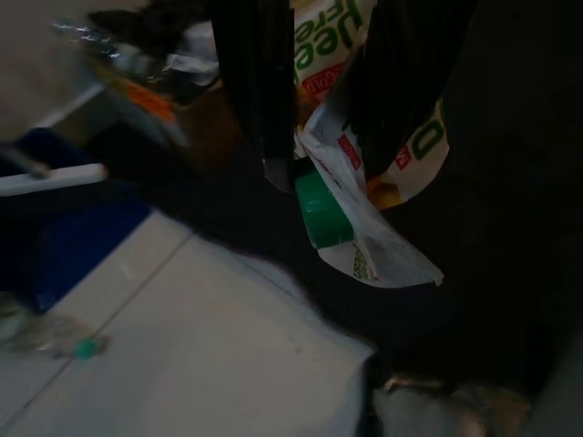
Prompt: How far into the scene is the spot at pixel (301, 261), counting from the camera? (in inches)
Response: About 24.9 in from the camera.

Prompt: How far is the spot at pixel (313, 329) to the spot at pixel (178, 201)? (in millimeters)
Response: About 358 mm apart.

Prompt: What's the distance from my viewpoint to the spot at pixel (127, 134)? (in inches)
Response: Looks like 31.7 in.

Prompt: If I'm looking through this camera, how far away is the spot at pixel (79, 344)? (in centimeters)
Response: Somewhere near 54.4 cm.

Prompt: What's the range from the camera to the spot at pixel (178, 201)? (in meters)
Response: Somewhere near 0.712 m.

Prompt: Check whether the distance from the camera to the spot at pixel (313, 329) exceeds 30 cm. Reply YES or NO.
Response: YES.

